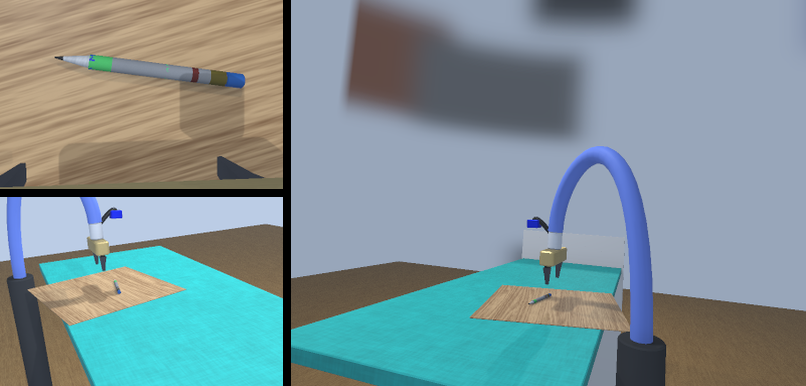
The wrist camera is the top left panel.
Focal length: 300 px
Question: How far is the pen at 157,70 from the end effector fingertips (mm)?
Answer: 75 mm

